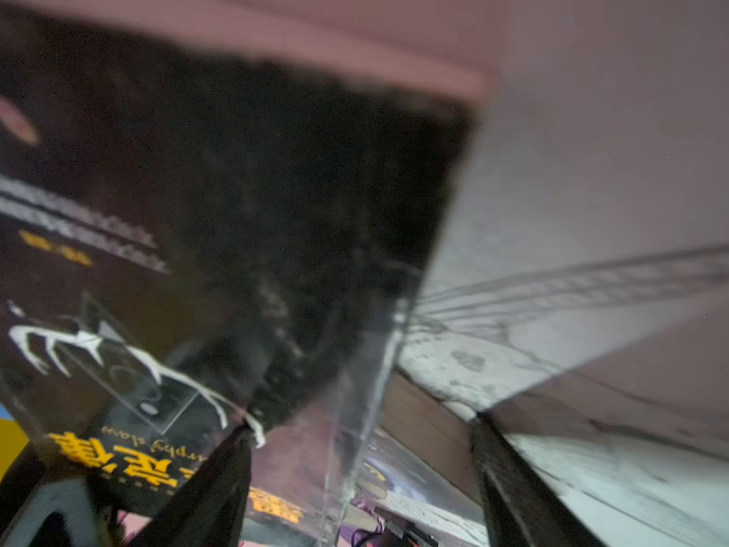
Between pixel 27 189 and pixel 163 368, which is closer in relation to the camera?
pixel 27 189

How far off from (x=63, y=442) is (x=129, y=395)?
76 millimetres

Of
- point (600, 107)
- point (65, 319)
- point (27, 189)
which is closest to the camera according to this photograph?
point (600, 107)

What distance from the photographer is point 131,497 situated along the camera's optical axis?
166 millimetres

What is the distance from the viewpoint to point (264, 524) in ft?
0.55

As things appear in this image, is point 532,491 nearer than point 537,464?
Yes

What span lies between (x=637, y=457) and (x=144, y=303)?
0.11 m

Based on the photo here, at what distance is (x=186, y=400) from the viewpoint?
0.10 metres

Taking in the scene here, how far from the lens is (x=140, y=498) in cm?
16.6

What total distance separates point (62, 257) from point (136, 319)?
20 mm

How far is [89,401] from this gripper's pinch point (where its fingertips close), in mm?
97

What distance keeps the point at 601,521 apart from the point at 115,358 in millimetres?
152

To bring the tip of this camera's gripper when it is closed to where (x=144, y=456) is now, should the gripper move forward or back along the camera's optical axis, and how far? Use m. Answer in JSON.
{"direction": "forward", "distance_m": 0.036}

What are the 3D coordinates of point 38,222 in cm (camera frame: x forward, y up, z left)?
(6.2, 1.0, 6.7)

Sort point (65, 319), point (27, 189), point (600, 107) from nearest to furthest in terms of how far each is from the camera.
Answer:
1. point (600, 107)
2. point (27, 189)
3. point (65, 319)

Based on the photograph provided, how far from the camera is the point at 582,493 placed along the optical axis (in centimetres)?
9.0

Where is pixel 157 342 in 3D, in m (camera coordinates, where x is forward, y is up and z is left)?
(0.081, -0.017, 0.055)

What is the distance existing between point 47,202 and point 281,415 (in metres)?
0.07

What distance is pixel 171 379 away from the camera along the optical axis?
0.09 meters

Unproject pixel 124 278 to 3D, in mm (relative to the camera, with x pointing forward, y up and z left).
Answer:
(68, -1, 53)

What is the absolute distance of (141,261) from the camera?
0.06 m

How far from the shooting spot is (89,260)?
66 millimetres

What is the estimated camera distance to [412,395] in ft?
0.32

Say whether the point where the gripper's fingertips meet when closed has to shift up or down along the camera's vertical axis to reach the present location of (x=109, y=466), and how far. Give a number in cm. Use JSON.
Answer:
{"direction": "down", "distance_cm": 3.7}

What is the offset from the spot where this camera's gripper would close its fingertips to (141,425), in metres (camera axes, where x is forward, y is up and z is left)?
(0.019, -0.004, 0.081)

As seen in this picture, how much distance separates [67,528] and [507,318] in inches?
8.34
